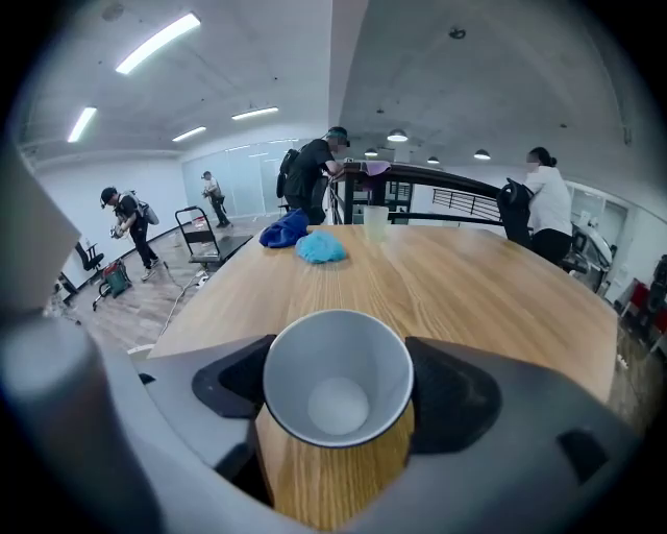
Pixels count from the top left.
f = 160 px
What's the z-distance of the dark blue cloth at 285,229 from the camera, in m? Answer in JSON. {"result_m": 0.440}
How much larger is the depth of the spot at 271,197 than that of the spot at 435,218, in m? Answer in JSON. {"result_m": 4.153}
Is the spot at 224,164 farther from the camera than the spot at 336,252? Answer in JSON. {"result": true}
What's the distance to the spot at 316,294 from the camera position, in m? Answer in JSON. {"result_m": 0.254}
